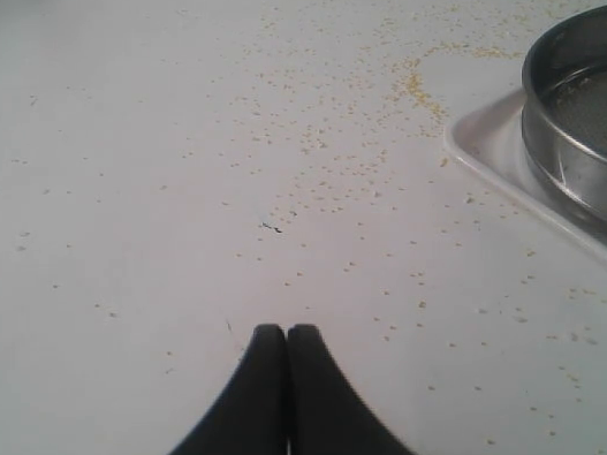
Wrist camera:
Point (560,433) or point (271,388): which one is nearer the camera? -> point (271,388)
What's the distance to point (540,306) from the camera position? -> roughly 276 mm
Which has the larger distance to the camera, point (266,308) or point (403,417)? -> point (266,308)
